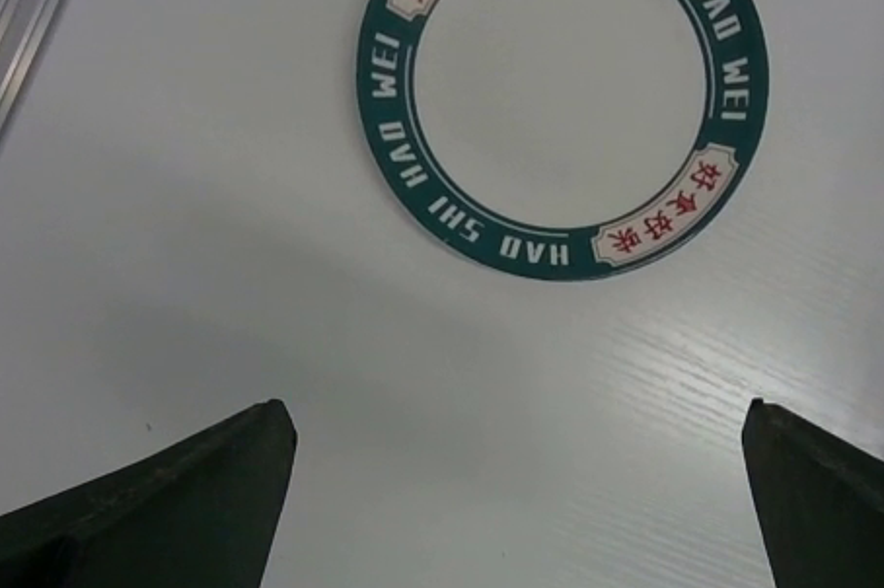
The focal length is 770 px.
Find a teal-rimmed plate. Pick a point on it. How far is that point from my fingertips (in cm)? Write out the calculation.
Where the fingertips would meet: at (514, 421), depth ~ 14.9 cm
Teal-rimmed plate: at (565, 73), depth ~ 34.7 cm
Forward = object depth - fingertip depth = 34.7 - 14.9 = 19.8 cm
Right of the fingertips ~ 1.4 cm
Down from the fingertips ~ -13.4 cm
Distance = sqrt(forward**2 + right**2 + down**2) = sqrt(19.8**2 + 1.4**2 + (-13.4)**2) = 23.9 cm
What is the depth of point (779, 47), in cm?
35.4
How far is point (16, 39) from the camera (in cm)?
34.0
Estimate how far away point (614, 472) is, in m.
0.35
